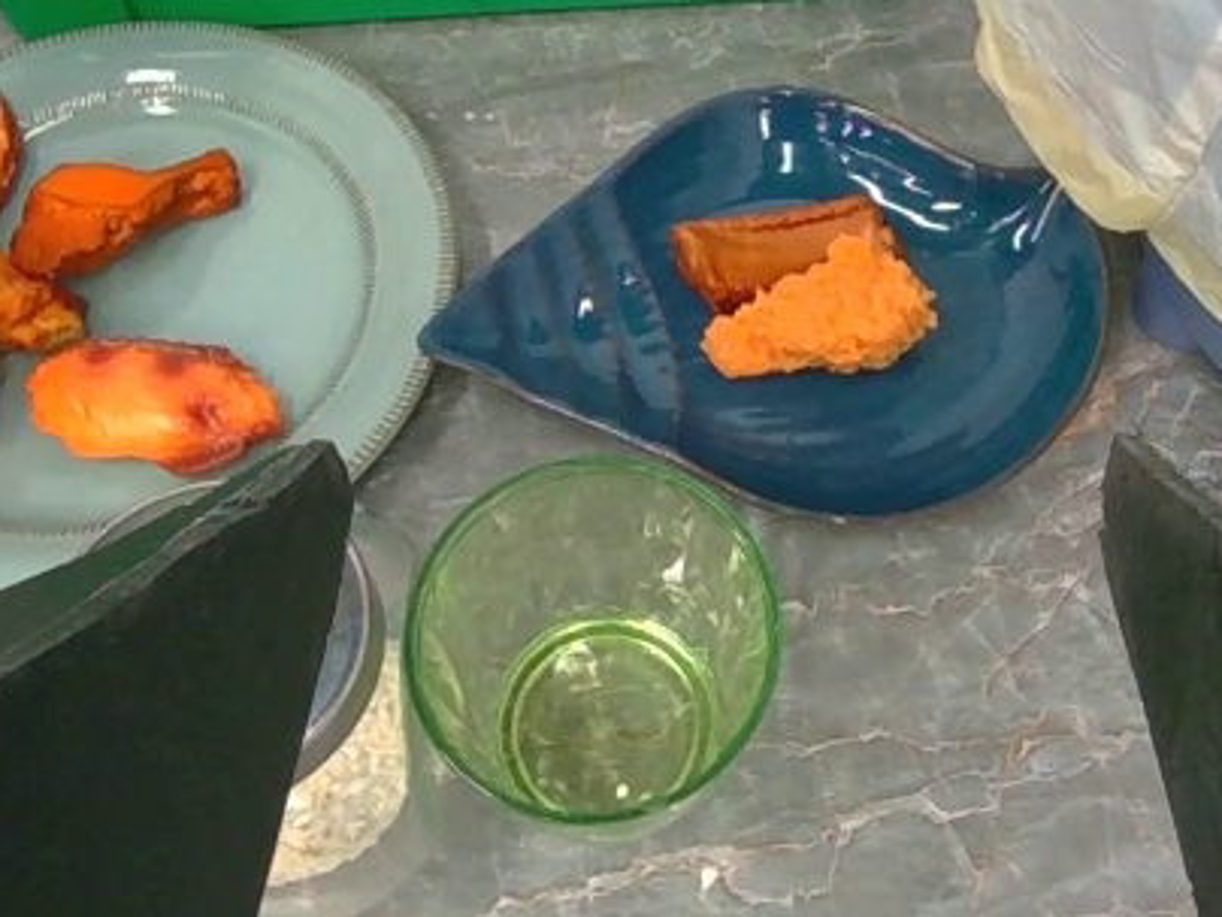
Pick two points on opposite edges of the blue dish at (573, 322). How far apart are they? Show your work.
Actual size: about 16.9 cm
Opposite edges: (578, 195), (1071, 410)
Size in pixels = sqrt((1071 - 578)^2 + (410 - 195)^2) = 538 px
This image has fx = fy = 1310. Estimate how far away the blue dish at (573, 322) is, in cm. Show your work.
Depth = focal length * actual size / size in pixels = 1310 * 16.9 / 538 = 41.2 cm
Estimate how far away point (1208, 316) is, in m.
0.404
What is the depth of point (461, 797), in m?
0.355
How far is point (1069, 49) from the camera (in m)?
0.340
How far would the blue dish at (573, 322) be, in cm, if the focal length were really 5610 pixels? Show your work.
Depth = focal length * actual size / size in pixels = 5610 * 16.9 / 538 = 176.2 cm
